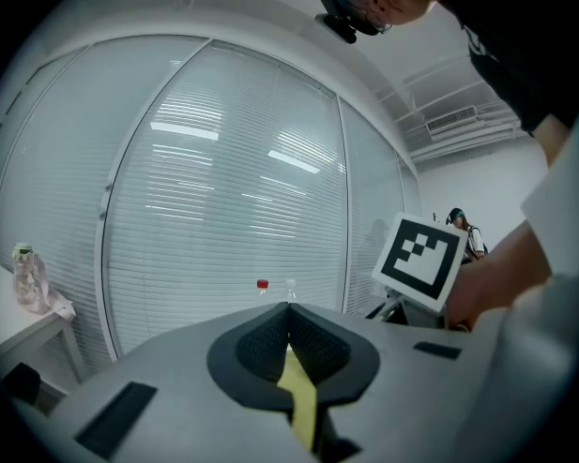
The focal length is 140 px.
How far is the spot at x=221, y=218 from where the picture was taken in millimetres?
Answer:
496 mm
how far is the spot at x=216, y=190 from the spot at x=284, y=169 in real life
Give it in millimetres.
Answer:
325 mm
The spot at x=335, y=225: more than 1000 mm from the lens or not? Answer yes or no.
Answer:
No
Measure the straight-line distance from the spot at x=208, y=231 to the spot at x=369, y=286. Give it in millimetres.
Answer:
1032 mm
